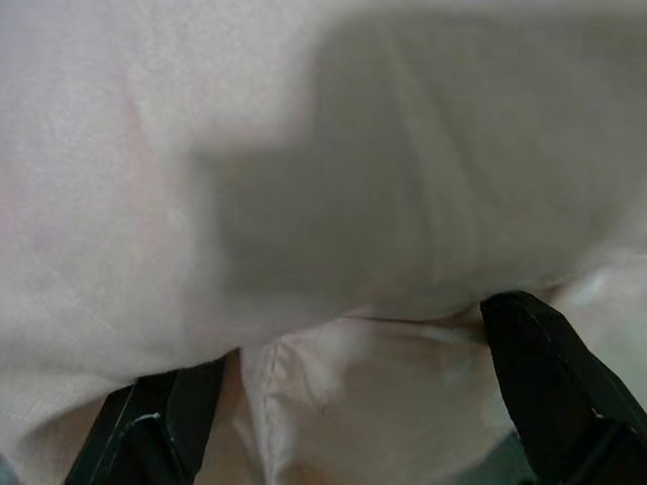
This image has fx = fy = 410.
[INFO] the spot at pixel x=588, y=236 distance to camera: 7.8 cm
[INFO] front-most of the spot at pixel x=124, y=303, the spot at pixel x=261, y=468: the spot at pixel x=124, y=303
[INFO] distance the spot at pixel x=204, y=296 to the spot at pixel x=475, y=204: 4.6 cm
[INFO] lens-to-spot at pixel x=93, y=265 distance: 6.0 cm
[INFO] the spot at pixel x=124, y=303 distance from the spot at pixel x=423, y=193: 4.9 cm
